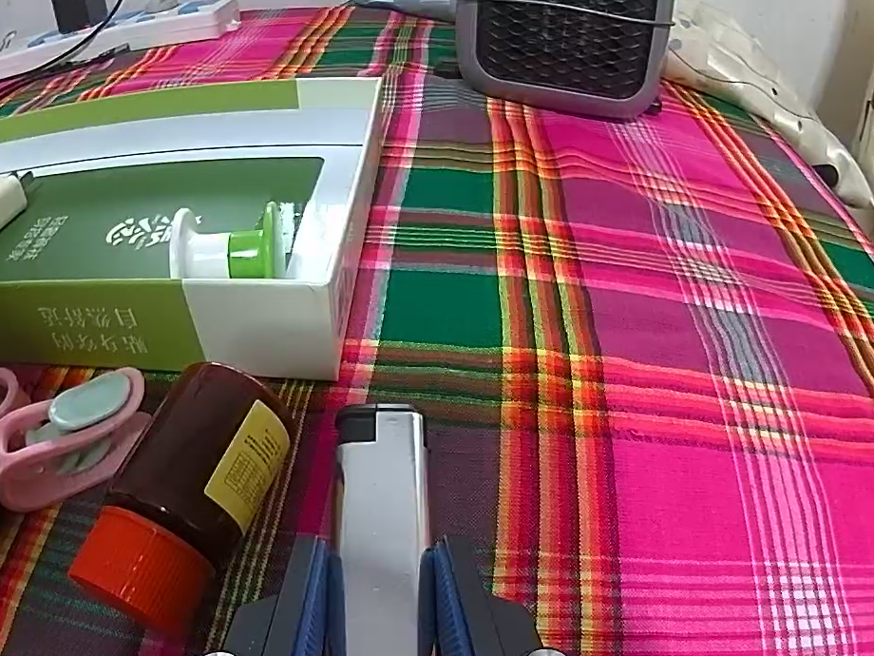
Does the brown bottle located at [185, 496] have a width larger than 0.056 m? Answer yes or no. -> no
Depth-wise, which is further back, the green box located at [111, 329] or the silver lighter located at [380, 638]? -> the green box
